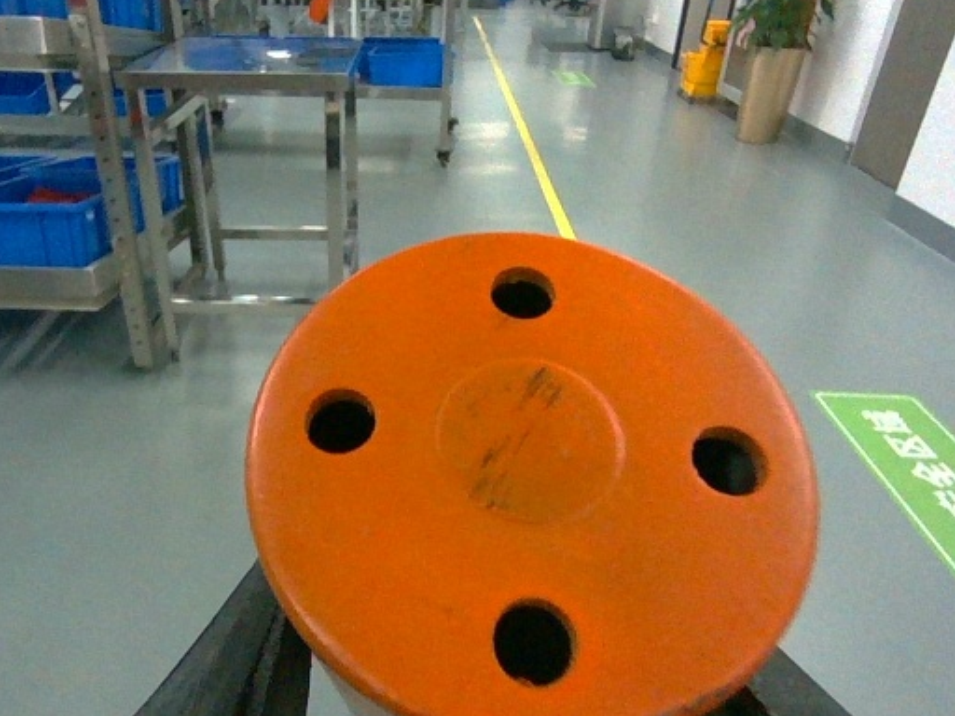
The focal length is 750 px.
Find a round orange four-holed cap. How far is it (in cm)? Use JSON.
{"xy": [532, 481], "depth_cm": 6.4}
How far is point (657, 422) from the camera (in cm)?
6.5
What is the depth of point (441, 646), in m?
0.06
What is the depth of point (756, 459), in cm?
6.5
